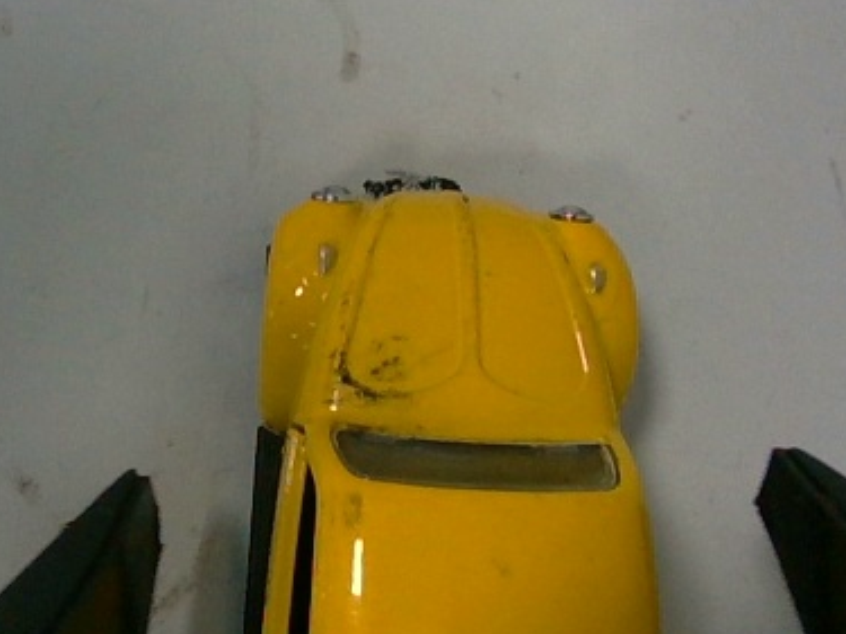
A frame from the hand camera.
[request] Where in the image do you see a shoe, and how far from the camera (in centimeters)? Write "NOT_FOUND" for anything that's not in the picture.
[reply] NOT_FOUND
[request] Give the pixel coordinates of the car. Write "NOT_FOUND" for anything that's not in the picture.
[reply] column 450, row 517
